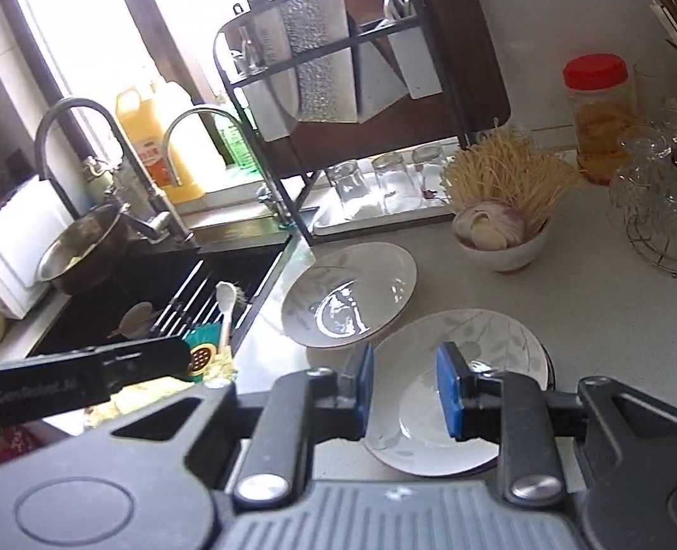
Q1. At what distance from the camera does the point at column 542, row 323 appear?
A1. 17.9 inches

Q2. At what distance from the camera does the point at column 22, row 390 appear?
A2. 5.2 inches

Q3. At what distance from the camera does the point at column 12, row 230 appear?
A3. 39.6 inches

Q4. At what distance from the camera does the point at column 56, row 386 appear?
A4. 5.6 inches

